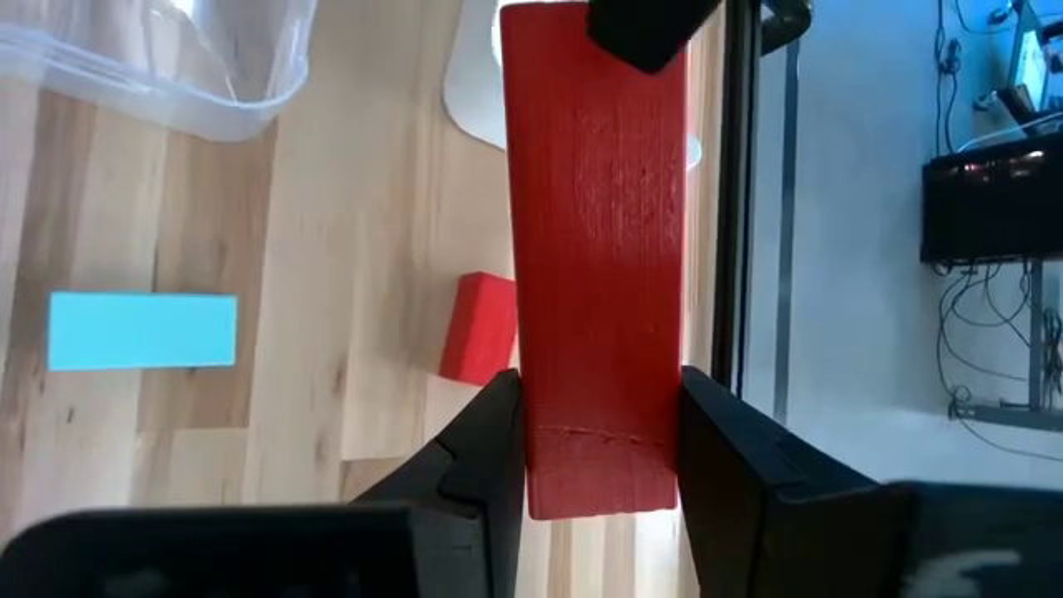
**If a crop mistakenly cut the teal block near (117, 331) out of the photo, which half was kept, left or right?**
right

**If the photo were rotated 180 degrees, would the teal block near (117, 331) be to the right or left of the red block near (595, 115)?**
right

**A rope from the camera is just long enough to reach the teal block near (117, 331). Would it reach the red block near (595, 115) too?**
yes

